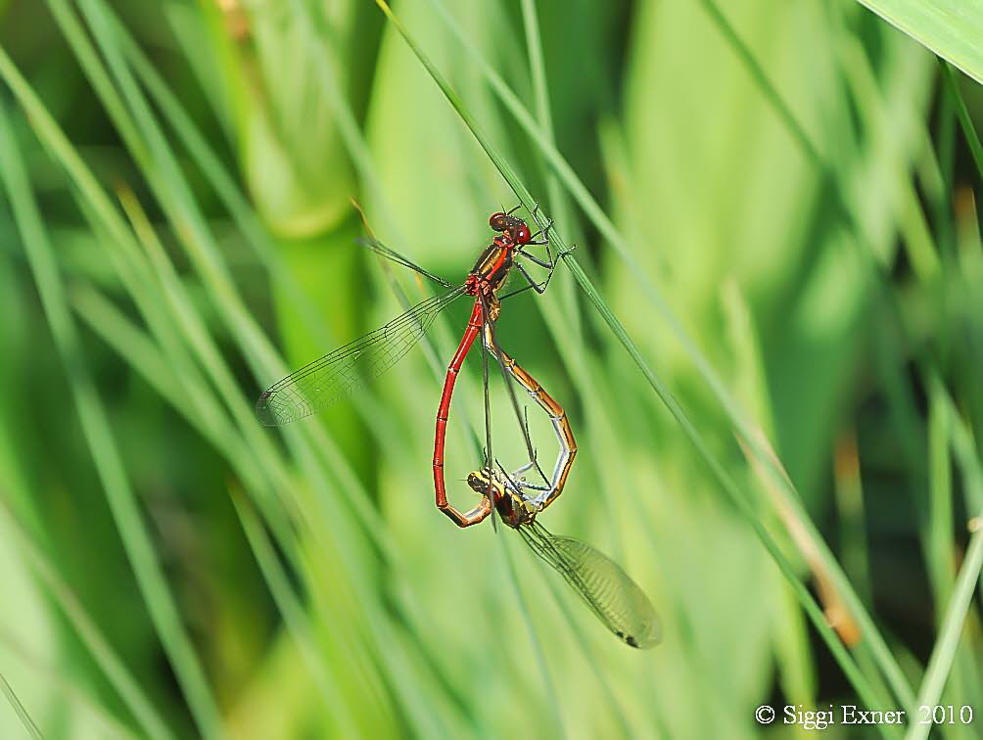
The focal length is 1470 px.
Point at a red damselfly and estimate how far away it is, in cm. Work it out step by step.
Pixel: (409, 332)
Edges: (264, 424), (547, 244)
Apparent size = √((547 - 264)² + (424 - 244)²) = 335 px
True size ≈ 3.1 cm
Depth = focal length × true size / apparent size = 1470 × 3.1 / 335 = 13.6 cm
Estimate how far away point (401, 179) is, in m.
0.148
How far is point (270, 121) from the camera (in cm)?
13.1
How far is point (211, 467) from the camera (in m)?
0.180
